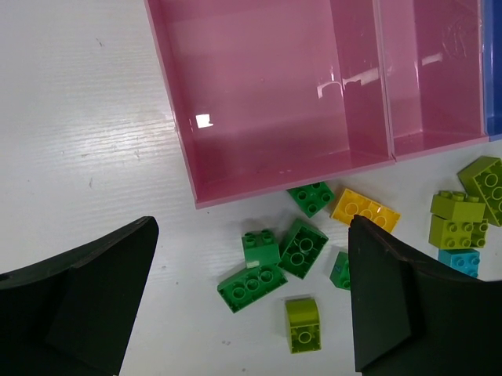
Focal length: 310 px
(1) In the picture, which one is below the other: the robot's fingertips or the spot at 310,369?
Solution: The spot at 310,369 appears below the robot's fingertips in the picture.
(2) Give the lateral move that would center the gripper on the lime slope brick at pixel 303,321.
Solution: That's 5.8 centimetres right.
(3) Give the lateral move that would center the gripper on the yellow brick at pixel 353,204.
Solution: That's 10.0 centimetres right.
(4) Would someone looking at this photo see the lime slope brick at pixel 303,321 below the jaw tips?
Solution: Yes.
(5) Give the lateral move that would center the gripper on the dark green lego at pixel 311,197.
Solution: That's 6.0 centimetres right.
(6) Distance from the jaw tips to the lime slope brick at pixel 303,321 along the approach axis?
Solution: About 1.2 centimetres, forward only.
